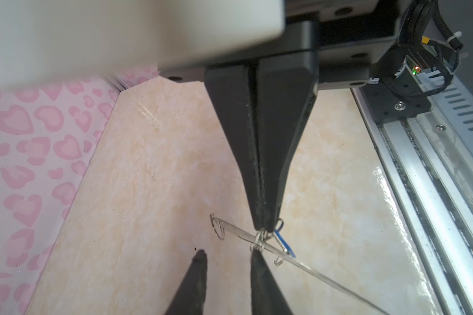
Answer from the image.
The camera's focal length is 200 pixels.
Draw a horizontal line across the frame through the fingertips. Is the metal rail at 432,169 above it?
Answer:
yes
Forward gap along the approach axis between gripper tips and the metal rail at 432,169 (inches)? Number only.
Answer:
6.2
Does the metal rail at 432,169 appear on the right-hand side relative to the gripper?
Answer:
yes
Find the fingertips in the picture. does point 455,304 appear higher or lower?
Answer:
lower
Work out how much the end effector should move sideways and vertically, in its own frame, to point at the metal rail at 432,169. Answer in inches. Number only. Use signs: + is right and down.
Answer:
10.8, 2.2
